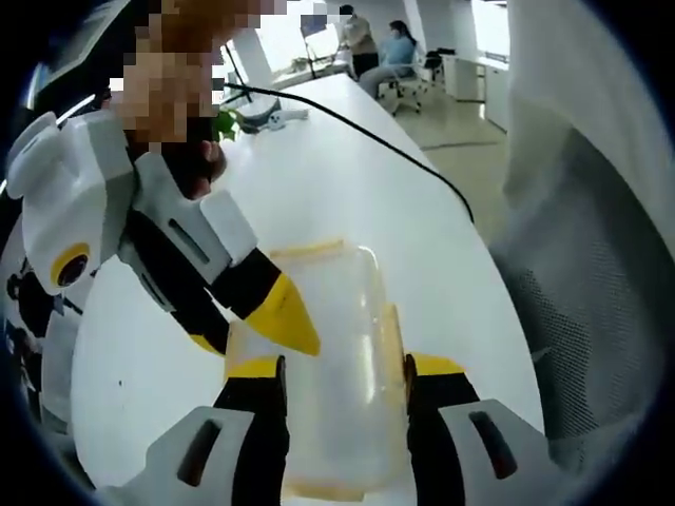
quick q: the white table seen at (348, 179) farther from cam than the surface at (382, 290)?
yes
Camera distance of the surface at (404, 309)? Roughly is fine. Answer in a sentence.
The surface at (404, 309) sits about 0.20 m away.
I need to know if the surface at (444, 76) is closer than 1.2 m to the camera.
no
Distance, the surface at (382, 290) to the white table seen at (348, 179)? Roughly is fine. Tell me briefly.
Roughly 0.20 m.
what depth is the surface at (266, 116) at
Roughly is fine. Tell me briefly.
0.64 m or so.
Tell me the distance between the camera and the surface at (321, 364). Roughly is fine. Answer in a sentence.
It's about 0.19 m away.
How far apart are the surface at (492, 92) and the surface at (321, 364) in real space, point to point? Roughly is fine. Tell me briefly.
approx 3.14 m
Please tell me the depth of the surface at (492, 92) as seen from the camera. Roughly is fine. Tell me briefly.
Depth: 1.71 m.
